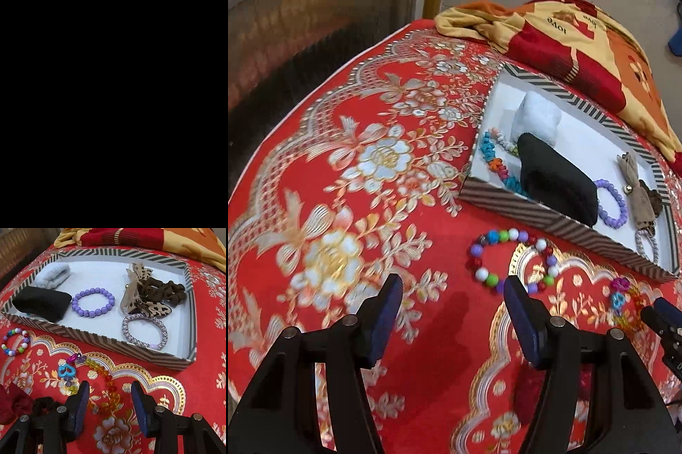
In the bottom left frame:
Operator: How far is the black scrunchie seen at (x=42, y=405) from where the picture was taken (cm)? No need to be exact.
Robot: Estimated at 12 centimetres.
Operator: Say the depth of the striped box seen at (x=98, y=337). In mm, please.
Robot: Looks like 133 millimetres.
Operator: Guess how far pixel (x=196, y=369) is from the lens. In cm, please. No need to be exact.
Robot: Maybe 14 centimetres.
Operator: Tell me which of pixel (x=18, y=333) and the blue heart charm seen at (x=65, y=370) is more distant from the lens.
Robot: Pixel (x=18, y=333), it's more distant.
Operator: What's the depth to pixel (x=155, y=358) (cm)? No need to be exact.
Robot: Roughly 13 centimetres.
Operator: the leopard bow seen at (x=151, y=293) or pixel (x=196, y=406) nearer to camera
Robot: Should be pixel (x=196, y=406).
